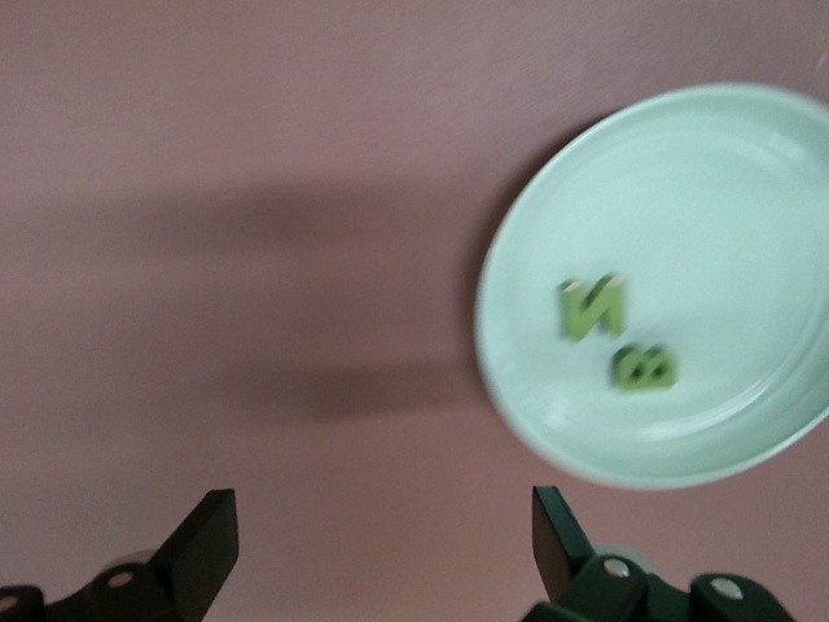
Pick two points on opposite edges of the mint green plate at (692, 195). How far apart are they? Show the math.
Actual size: about 19.5 cm
Edges: (652, 99), (652, 487)
Size in the image = 487 - 99 = 388 px
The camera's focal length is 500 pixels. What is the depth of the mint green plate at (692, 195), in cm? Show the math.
Distance = focal length * actual size / size in the image = 500 * 19.5 / 388 = 25.1 cm
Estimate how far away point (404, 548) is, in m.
0.315
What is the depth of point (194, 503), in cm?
30.2
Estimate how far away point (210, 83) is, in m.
0.229
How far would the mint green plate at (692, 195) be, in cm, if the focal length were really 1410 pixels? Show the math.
Distance = focal length * actual size / size in the image = 1410 * 19.5 / 388 = 70.9 cm
